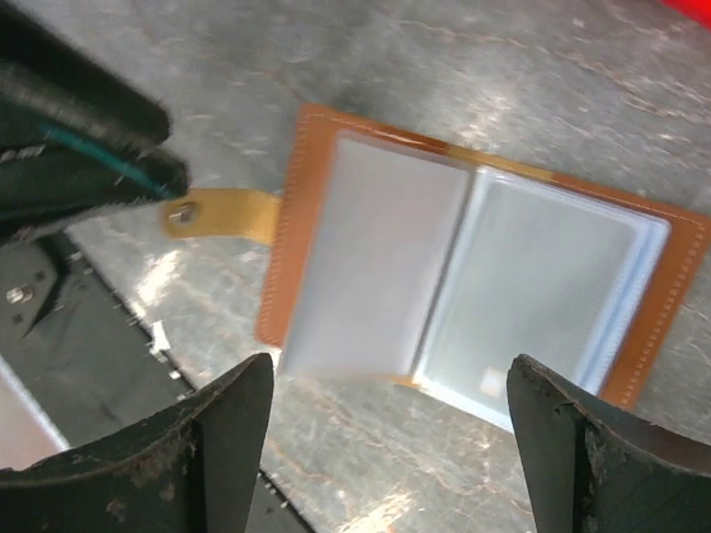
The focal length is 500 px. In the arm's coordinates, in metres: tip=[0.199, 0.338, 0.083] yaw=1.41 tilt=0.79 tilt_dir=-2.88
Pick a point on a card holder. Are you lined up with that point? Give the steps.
Card holder: pixel (669, 235)
Where the gripper would land if lowered vertically: (445, 324)
Offset right in the picture ≈ 0.080 m
Offset up in the picture ≈ 0.037 m
Picture right, in the arm's axes = (cos(yaw), sin(yaw)) = (cos(1.41), sin(1.41)) = (0.160, 0.987)
Picture up, in the arm's axes = (-sin(yaw), cos(yaw)) = (-0.987, 0.160)
Move = offset right × picture right + offset up × picture up = 0.080 × (0.160, 0.987) + 0.037 × (-0.987, 0.160) = (-0.024, 0.085) m
Target = tip + move = (0.199, 0.338) + (-0.024, 0.085) = (0.175, 0.423) m
Distance to move = √((-0.024)² + 0.085²) = 0.088 m
Lined up (within 0.02 m)? 0.088 ≥ 0.02, so no
